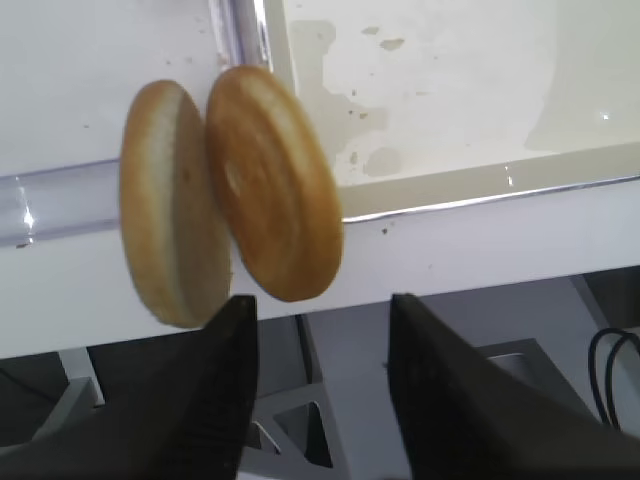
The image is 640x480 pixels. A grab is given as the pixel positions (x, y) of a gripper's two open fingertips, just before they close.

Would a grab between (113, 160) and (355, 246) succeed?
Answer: Yes

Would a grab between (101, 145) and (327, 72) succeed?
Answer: Yes

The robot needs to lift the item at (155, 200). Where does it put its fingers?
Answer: [[117, 226], [366, 188]]

